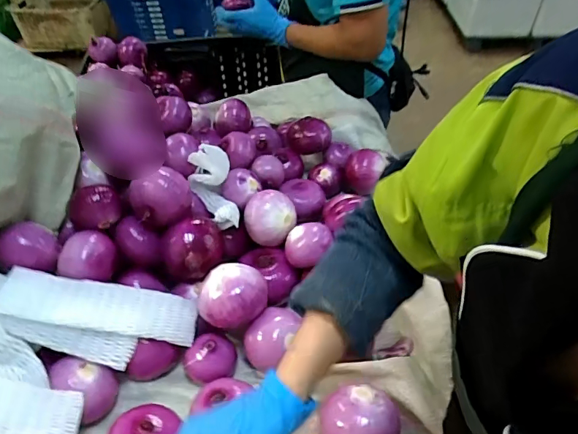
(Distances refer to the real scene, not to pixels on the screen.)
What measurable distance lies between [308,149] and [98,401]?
0.602 m

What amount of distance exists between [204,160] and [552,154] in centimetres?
51.5

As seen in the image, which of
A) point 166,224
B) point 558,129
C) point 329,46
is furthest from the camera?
point 329,46

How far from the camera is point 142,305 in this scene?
596mm

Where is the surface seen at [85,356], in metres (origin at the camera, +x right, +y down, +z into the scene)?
(-0.256, 0.175, 0.561)

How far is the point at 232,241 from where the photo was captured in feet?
2.358

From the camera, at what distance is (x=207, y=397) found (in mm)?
539

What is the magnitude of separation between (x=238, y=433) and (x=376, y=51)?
933mm

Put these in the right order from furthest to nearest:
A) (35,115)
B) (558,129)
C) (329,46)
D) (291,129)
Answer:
1. (329,46)
2. (291,129)
3. (35,115)
4. (558,129)

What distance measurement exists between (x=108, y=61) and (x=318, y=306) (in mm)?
1265

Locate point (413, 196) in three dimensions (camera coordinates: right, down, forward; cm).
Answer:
(10.2, -1.7, 37.9)

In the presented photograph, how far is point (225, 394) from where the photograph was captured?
1.747 ft

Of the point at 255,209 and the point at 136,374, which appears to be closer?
the point at 136,374

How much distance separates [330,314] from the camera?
417 millimetres

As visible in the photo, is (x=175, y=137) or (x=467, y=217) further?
(x=175, y=137)

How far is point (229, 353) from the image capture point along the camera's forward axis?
0.602 m

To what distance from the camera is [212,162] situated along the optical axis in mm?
704

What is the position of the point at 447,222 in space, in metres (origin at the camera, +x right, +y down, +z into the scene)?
(0.125, 0.005, 0.364)

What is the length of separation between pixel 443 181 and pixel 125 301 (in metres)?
0.437

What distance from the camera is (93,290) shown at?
589 millimetres

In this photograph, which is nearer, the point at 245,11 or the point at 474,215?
the point at 474,215

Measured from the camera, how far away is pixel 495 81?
0.323 metres

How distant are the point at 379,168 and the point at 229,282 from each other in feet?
1.395
